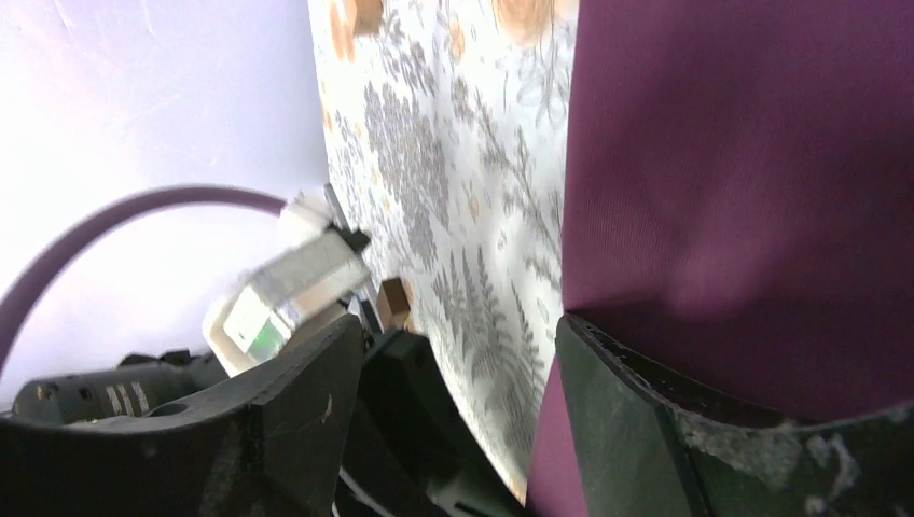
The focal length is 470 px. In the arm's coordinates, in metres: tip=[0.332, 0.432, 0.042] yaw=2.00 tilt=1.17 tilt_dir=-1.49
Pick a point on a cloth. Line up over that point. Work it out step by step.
Cloth: pixel (445, 88)
Spot straight below the gripper: (552, 293)
Offset right in the image ≈ -0.087 m
Offset up in the image ≈ 0.052 m
Image right, in the arm's axes = (cos(yaw), sin(yaw)) = (cos(2.00), sin(2.00)) = (-0.416, 0.909)
Image up, in the arm's axes = (-sin(yaw), cos(yaw)) = (-0.909, -0.416)
Move = offset right × image right + offset up × image up = -0.087 × (-0.416, 0.909) + 0.052 × (-0.909, -0.416) = (-0.011, -0.101) m
New position = tip + move = (0.332, 0.432) + (-0.011, -0.101) = (0.321, 0.331) m
Length of the move = √((-0.011)² + (-0.101)²) = 0.102 m
Already lined up (within 0.02 m)? 0.102 ≥ 0.02, so no
